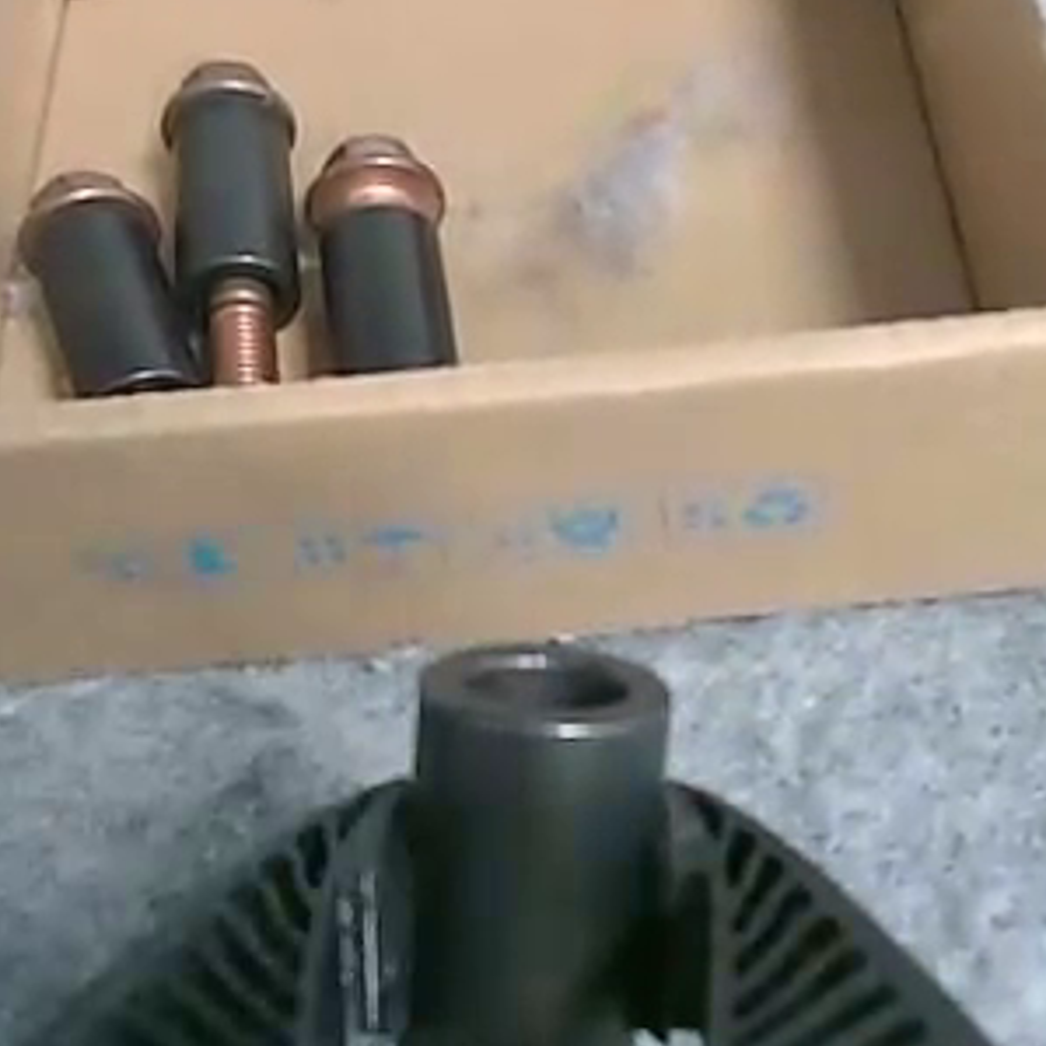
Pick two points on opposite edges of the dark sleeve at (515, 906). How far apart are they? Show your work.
Physical size ≈ 2.0 cm
Edges: (408, 893), (661, 924)
Apparent size = √((661 − 408)² + (924 − 893)²) = 255 px
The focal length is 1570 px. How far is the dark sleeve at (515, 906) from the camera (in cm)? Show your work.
Depth = focal length × physical size / apparent size = 1570 × 2.0 / 255 = 12.3 cm
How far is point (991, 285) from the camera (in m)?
0.22
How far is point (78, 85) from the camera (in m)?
0.27
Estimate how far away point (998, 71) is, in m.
0.21
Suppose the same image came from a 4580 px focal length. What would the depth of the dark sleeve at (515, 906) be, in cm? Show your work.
Depth = focal length × physical size / apparent size = 4580 × 2.0 / 255 = 35.9 cm
